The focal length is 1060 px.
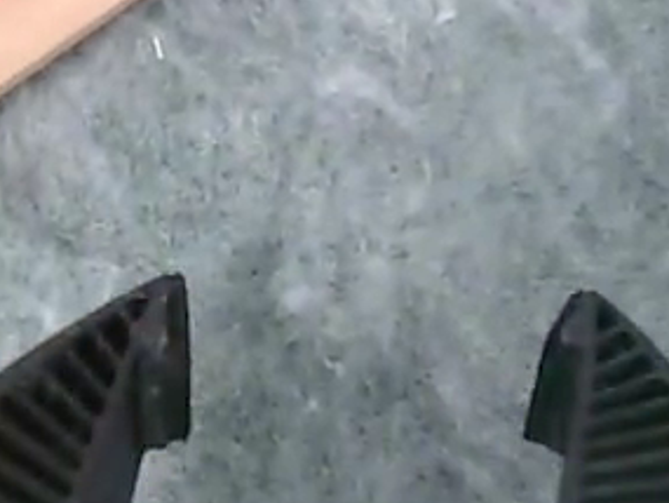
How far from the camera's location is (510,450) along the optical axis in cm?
16.1

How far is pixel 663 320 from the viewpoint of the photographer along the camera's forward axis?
6.53 inches

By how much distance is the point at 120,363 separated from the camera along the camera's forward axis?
0.371ft

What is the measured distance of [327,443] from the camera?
15.4cm

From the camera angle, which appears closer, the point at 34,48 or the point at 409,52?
the point at 34,48

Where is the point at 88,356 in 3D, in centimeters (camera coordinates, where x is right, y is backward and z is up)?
(-2.6, -11.4, -1.1)

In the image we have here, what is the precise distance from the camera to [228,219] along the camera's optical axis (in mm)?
150

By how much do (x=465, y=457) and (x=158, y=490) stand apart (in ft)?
0.146

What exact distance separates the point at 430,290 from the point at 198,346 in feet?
0.114

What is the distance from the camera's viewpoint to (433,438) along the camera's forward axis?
15.8 centimetres

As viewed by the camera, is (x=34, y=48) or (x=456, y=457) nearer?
(x=34, y=48)

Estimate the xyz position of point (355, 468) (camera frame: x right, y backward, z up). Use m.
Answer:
(0.003, -0.155, -0.031)

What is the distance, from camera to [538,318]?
0.161 meters

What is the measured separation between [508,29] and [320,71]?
0.098 feet

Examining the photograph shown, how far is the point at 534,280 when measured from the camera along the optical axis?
0.527 feet

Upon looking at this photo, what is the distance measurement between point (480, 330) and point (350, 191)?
2.8cm

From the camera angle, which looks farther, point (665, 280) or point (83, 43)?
point (665, 280)

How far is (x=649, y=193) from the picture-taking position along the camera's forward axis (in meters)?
0.165

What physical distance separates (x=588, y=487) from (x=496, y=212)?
0.220ft

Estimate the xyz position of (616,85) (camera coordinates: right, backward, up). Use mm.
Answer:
(43, -163, 25)

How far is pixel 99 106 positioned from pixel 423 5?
50 mm
